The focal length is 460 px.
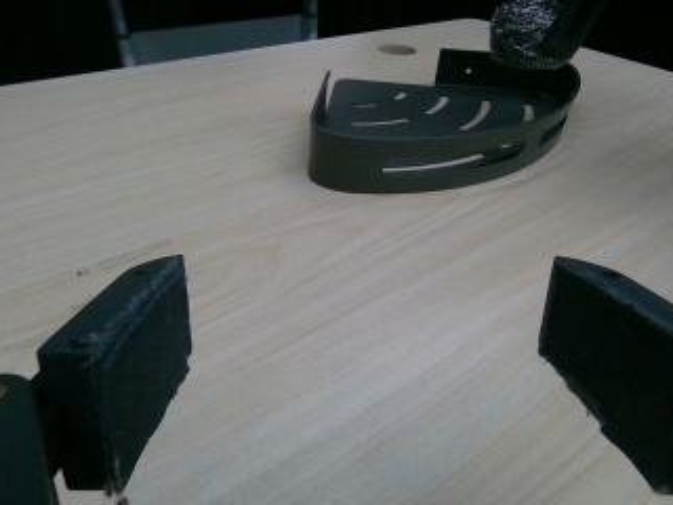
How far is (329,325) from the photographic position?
0.723ft

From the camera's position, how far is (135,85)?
1.441 feet

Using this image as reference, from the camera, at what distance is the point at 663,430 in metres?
0.073

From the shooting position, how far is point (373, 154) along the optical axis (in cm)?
29.6

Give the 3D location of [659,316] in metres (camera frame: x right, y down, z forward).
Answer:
(0.052, 0.010, 0.075)

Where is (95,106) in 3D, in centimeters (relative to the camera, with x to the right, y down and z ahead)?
(-21.4, -13.0, 39.8)

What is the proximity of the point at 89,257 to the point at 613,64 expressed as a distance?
0.619 m

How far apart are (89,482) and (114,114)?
384 mm

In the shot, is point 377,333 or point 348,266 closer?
point 377,333

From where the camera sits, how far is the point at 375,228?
282 mm

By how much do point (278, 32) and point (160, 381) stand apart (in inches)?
55.77

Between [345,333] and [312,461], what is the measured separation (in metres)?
0.063

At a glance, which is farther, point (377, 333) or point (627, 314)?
point (377, 333)

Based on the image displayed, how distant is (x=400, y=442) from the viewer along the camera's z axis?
176mm

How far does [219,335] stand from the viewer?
0.694 ft

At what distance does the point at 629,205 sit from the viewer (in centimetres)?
31.8

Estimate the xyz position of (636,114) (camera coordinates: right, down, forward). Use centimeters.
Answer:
(29.0, -13.3, 44.5)

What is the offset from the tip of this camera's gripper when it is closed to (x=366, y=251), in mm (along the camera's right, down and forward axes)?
(10, -8, 150)

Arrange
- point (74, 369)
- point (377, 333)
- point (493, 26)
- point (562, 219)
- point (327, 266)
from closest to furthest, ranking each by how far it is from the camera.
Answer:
1. point (74, 369)
2. point (377, 333)
3. point (327, 266)
4. point (562, 219)
5. point (493, 26)

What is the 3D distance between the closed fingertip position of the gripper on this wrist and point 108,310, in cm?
6.0

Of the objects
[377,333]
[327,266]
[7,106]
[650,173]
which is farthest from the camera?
[7,106]

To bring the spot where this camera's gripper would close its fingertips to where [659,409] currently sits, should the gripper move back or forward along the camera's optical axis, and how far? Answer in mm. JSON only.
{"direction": "back", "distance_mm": 40}

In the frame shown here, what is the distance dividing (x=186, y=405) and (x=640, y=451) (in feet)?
0.514

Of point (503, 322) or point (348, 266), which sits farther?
point (348, 266)

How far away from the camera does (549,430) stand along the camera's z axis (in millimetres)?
183

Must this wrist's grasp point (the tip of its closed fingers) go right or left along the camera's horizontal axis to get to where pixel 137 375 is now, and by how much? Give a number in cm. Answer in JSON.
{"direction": "left", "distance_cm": 4.0}

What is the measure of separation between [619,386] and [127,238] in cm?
25.0
